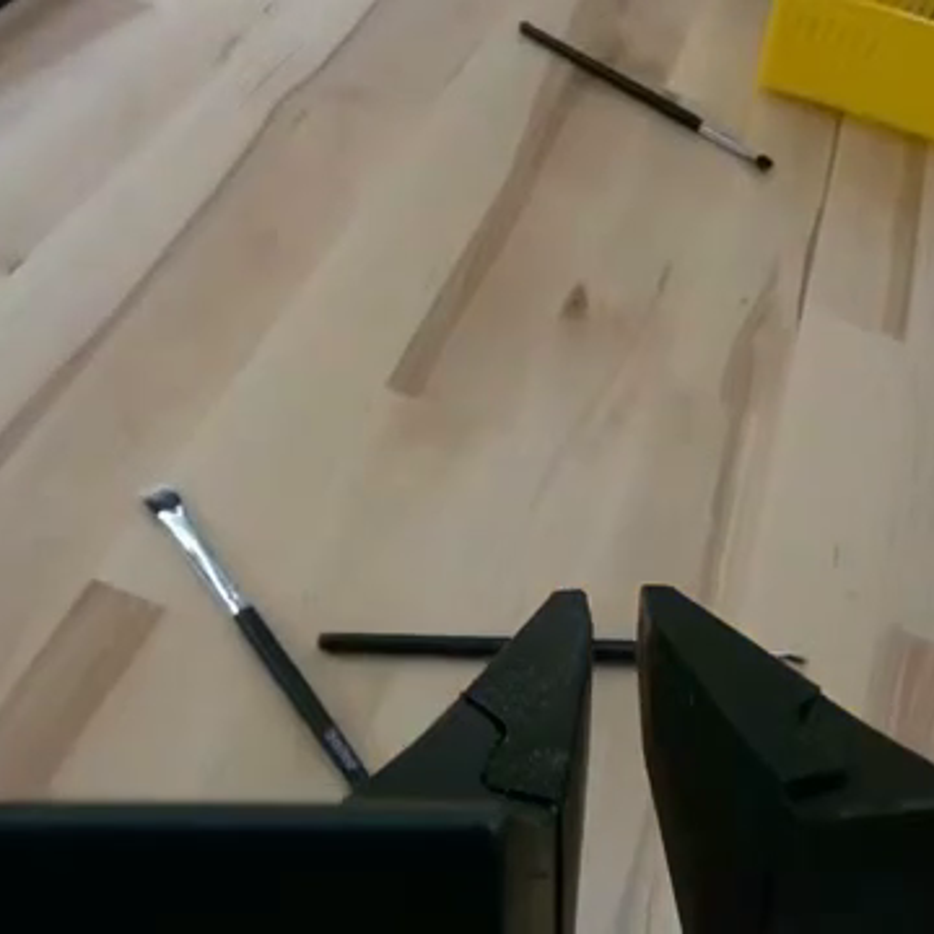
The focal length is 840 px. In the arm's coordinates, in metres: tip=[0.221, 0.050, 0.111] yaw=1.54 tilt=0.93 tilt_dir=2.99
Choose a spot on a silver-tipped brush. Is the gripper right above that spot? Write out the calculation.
Silver-tipped brush: pixel (232, 610)
Where the gripper would land: (505, 810)
Offset right in the picture: about -0.076 m
Offset up in the picture: about 0.049 m
Picture right, in the arm's axes = (cos(yaw), sin(yaw)) = (cos(1.54), sin(1.54)) = (0.031, 1.000)
Picture up, in the arm's axes = (-sin(yaw), cos(yaw)) = (-1.000, 0.031)
Move = offset right * picture right + offset up * picture up = -0.076 * (0.031, 1.000) + 0.049 * (-1.000, 0.031) = (-0.051, -0.074) m
Goal = tip + move = (0.221, 0.050) + (-0.051, -0.074) = (0.170, -0.024) m
Length of the move = sqrt((-0.051)^2 + (-0.074)^2) = 0.090 m
Lined up (within 0.02 m)? 0.090 >= 0.02, so no
